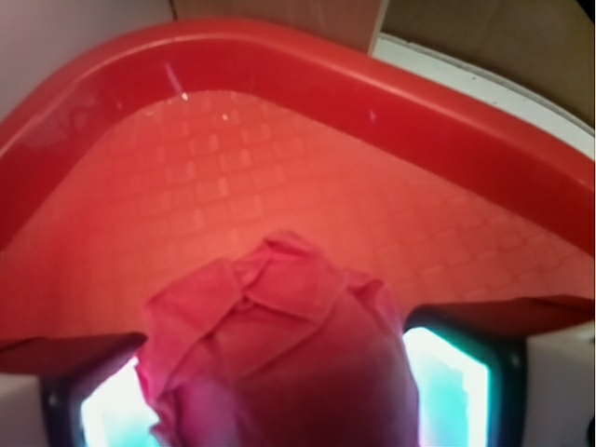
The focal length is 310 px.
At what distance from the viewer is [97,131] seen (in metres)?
0.10

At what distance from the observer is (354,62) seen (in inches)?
3.29

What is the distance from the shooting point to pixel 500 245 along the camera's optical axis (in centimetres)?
8.2

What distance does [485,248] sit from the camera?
0.270 feet

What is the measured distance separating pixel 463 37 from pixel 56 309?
0.540ft

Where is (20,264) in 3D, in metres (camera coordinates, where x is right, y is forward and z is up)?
(-0.077, 0.084, -0.011)

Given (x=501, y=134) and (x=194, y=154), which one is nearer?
(x=501, y=134)

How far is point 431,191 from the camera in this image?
0.290ft

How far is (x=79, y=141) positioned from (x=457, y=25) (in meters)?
0.14

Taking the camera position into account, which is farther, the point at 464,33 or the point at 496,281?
the point at 464,33

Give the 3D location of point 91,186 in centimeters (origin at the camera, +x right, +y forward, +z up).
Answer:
(-5.9, 9.3, 1.3)

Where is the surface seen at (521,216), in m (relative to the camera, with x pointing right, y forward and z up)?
(0.069, 0.084, 0.003)

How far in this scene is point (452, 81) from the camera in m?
0.11

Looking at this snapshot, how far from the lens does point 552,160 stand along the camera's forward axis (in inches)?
2.79

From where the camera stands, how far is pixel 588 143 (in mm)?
106

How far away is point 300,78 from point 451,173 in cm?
5.3

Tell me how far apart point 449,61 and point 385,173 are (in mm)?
68

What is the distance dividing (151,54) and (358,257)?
0.09 metres

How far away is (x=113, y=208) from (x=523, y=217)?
0.396 ft

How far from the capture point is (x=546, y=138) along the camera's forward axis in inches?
2.88
